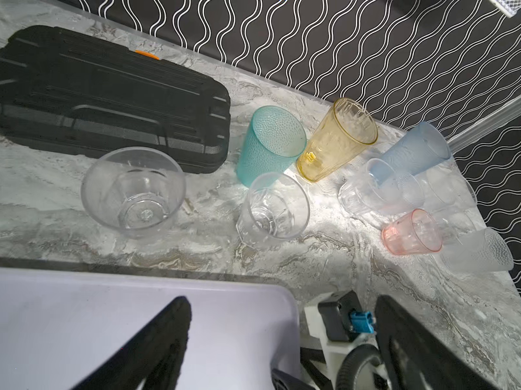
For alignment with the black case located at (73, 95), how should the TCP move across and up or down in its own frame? Pointing the fingers straight at the black case calls for a shift of 233 millimetres left and 61 millimetres up.
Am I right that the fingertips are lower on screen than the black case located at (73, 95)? Yes.
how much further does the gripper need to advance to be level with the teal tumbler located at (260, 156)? Ignoring sideways offset, the teal tumbler located at (260, 156) is ahead of the fingertips along the approach axis by 199 millimetres.
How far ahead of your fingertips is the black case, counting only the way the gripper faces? Moving straight along its axis, the tool tip reaches the level of the black case after 194 millimetres.
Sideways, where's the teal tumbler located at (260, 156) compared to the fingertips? The lateral move that lines the hand up with the teal tumbler located at (260, 156) is 31 millimetres left.
